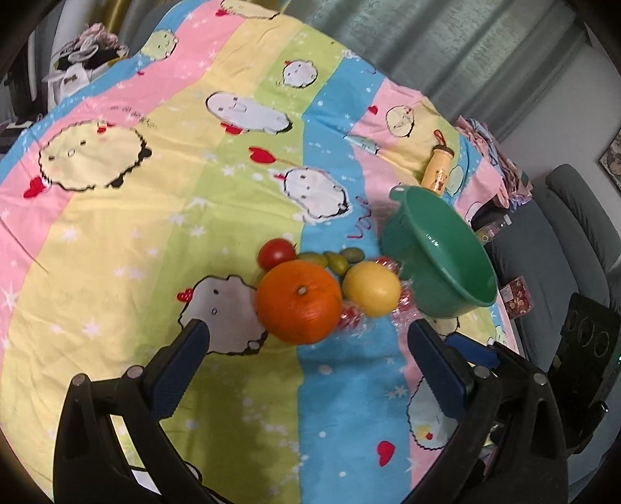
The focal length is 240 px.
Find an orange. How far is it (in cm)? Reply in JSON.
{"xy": [298, 298], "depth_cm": 15.6}
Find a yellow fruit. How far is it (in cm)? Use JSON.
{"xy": [369, 284], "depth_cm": 21.1}
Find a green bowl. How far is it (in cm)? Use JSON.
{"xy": [456, 289], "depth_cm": 21.9}
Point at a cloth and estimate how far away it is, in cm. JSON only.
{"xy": [244, 130], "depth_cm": 32.2}
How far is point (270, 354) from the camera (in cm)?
16.6
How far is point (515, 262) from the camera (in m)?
0.634
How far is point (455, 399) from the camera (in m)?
0.060
